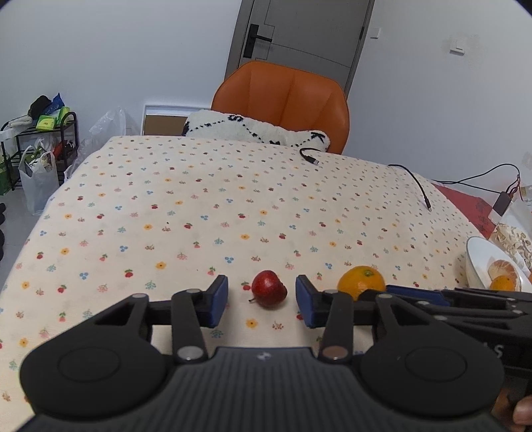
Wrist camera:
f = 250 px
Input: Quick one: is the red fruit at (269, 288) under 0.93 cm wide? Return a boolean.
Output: false
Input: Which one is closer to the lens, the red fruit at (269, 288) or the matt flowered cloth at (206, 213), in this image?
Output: the red fruit
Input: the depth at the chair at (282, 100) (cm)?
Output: roughly 81.9 cm
